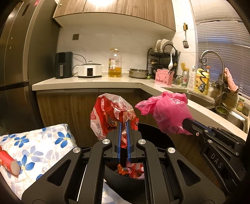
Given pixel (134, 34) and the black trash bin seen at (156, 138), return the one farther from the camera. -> pixel (134, 34)
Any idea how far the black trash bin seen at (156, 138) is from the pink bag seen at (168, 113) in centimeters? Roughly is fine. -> 22
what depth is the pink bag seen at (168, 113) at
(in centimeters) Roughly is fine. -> 14
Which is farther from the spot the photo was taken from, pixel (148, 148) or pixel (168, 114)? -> pixel (168, 114)
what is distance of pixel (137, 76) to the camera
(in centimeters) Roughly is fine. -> 110
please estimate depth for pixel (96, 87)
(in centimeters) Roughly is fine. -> 70
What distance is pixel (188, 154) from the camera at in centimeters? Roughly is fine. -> 30
